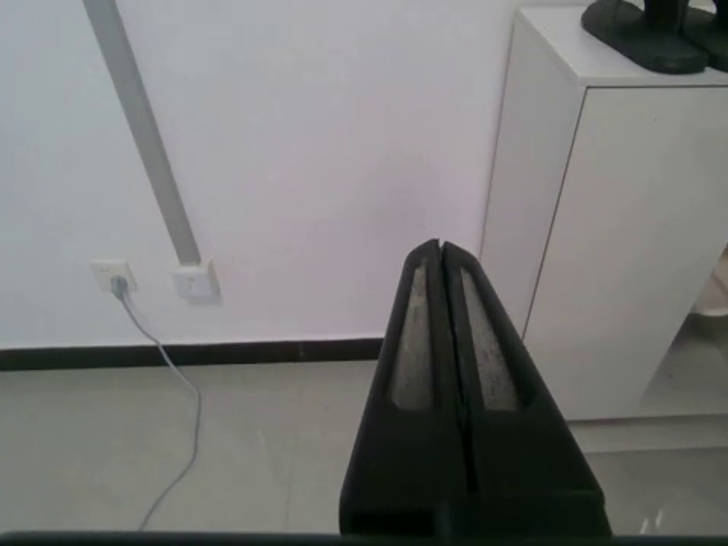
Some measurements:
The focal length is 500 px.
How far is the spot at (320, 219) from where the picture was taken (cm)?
Somewhere near 97 cm.
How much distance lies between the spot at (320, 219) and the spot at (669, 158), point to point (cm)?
About 61 cm.
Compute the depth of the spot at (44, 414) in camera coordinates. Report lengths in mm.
Approximately 1151 mm.
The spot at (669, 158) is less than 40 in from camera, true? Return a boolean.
True
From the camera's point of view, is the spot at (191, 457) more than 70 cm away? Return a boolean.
True
